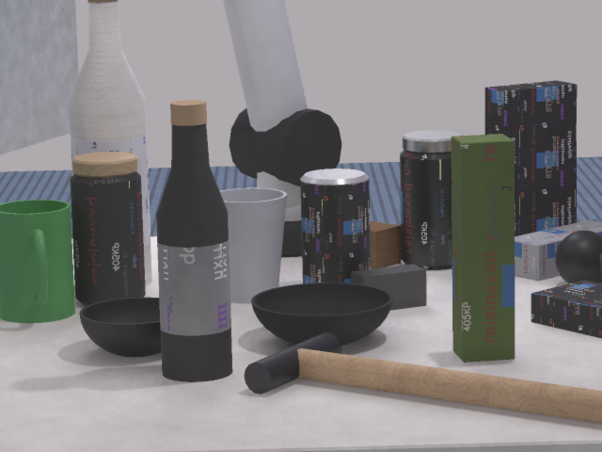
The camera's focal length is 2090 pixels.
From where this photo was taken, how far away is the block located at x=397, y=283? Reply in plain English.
It's 1.98 meters away.
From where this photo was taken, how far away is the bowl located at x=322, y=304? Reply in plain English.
It's 1.93 meters away.
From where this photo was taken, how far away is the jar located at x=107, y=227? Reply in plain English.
It's 1.99 meters away.
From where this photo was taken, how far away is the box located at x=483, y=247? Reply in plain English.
It's 1.77 meters away.
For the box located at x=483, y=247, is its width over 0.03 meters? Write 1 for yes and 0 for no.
1
